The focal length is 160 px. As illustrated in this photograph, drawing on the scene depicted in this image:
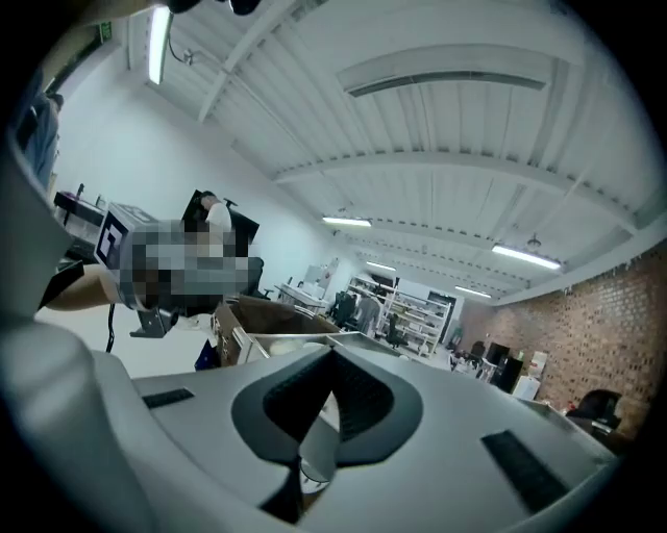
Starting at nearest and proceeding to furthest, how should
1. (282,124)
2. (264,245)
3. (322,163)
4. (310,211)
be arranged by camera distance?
(282,124)
(322,163)
(264,245)
(310,211)

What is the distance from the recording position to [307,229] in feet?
12.769

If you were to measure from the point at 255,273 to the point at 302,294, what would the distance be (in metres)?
1.137

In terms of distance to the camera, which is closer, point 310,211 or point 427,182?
point 427,182

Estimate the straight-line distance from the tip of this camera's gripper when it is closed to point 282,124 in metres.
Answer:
2.425

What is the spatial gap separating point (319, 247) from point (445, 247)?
10.297 ft

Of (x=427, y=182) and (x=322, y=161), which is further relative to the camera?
(x=322, y=161)

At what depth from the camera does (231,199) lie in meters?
2.387

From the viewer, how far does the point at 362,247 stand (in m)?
4.527

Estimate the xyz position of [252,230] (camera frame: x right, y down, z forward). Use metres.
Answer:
(-1.399, -0.610, 2.535)

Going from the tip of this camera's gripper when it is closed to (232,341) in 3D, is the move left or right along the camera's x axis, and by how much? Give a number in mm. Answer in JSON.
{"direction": "left", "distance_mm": 195}

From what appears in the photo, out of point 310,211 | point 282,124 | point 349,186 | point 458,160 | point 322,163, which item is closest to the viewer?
point 458,160

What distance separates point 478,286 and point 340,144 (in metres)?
4.707

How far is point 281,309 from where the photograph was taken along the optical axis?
0.627 m

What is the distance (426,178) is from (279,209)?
2.787m

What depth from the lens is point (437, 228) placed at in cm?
258.2

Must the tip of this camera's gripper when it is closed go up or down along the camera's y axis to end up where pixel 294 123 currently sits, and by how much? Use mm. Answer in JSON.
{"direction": "up", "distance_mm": 1865}

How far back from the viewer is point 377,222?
324.6cm

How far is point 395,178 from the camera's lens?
76.26 inches

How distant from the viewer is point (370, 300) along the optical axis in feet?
10.175

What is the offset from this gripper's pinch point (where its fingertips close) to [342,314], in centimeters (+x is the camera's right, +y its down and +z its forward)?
(17.6, 82.4, 258.6)

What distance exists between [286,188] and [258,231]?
3.659 feet

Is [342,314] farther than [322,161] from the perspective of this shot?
Yes

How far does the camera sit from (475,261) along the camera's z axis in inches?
110.40

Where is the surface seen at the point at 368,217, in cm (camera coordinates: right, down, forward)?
(79.4, -108.1, 336.4)

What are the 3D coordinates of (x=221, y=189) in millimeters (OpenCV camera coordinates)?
(-1901, -1292, 2197)

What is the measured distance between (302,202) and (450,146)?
312.9cm
